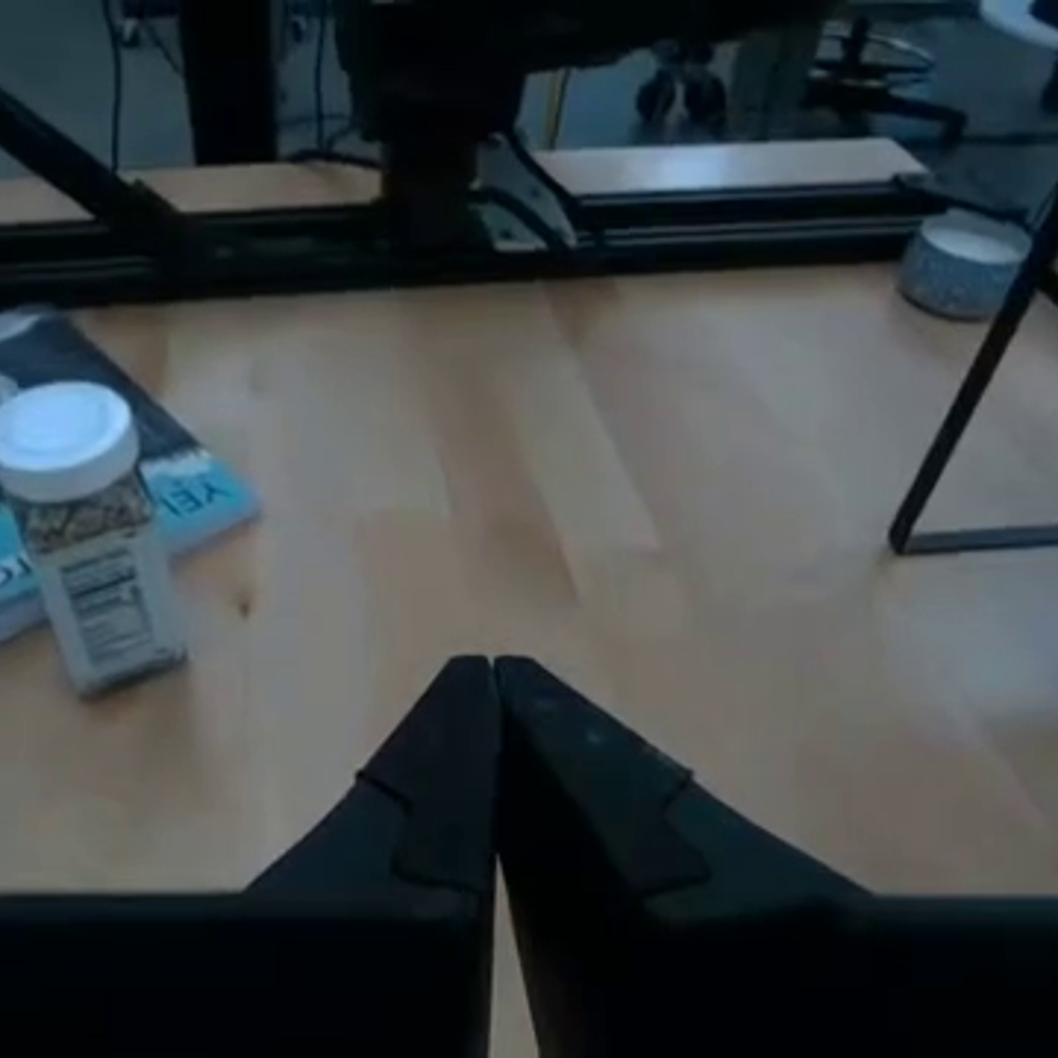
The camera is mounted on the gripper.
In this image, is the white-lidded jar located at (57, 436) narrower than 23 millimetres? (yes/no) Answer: No
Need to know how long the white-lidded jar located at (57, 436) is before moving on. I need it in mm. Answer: 110
